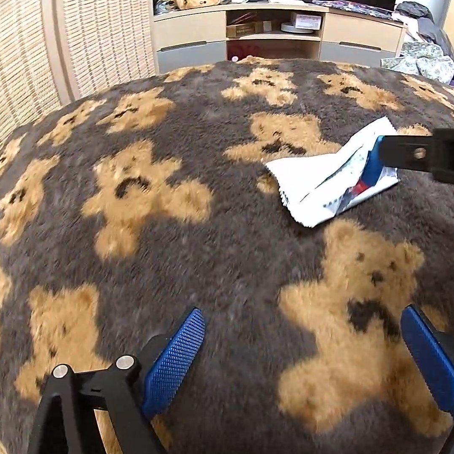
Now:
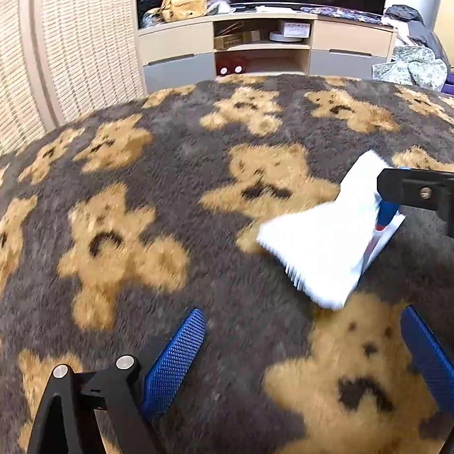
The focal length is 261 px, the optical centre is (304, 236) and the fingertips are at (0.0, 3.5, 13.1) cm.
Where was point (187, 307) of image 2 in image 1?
[209, 237]
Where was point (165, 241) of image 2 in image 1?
[191, 184]
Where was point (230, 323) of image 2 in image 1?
[250, 248]
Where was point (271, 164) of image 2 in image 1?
[288, 129]
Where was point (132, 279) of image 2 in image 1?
[158, 213]
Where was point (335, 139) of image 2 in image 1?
[345, 113]
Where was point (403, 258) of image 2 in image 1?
[404, 208]
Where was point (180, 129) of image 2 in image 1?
[202, 99]
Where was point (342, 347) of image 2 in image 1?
[350, 272]
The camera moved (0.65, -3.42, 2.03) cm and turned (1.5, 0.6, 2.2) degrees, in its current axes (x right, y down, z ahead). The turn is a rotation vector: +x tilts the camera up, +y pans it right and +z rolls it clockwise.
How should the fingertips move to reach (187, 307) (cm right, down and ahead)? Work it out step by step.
Same point in image 1: (209, 237)
Lens distortion: too large to triangulate
Estimated depth ~ 13.2 cm
Right of the camera ~ -6.6 cm
Down from the camera ~ 4.0 cm
Offset = (right, down, depth) - fingertips = (-6.6, 4.0, 13.2) - (0.0, 3.5, 13.1) = (-6.6, 0.5, 0.1) cm
Between the fingers? no
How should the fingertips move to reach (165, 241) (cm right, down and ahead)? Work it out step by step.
Same point in image 1: (191, 184)
Lens distortion: too large to triangulate
Estimated depth ~ 15.7 cm
Right of the camera ~ -9.3 cm
Down from the camera ~ 0.3 cm
Offset = (right, down, depth) - fingertips = (-9.3, 0.3, 15.7) - (0.0, 3.5, 13.1) = (-9.3, -3.2, 2.6) cm
Between the fingers? no
